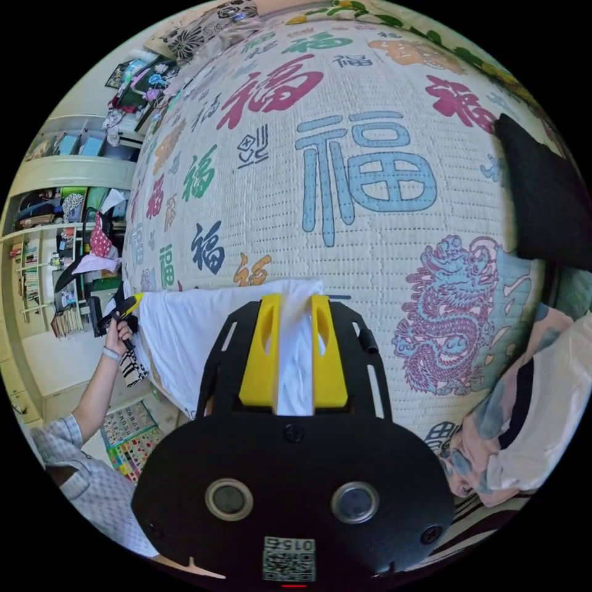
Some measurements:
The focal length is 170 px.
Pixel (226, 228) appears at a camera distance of 0.19 metres.
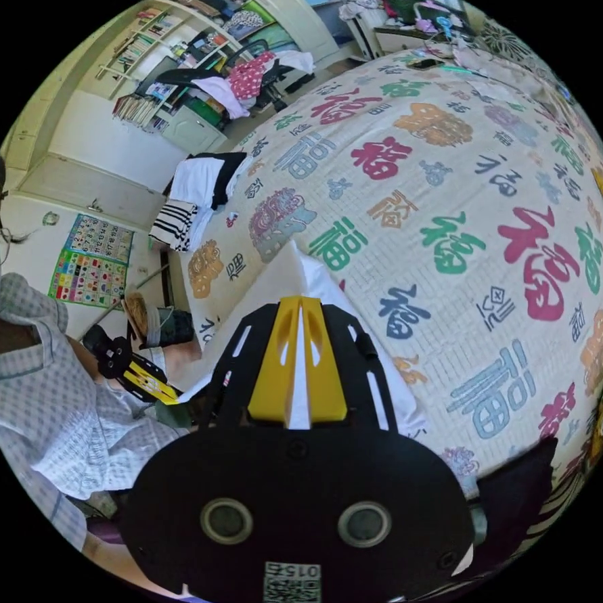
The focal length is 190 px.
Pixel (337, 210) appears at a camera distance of 0.31 metres.
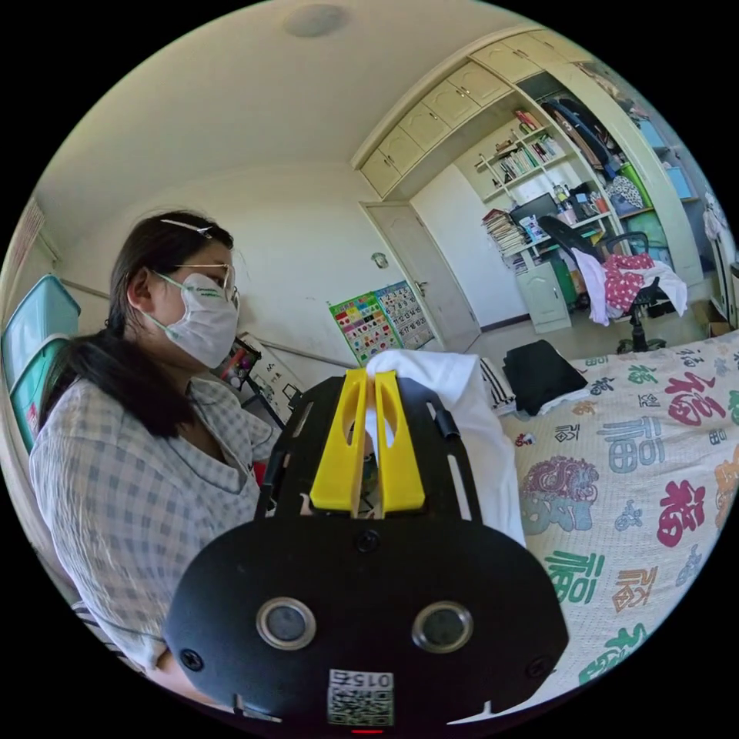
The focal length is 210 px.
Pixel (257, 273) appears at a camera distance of 1.23 metres.
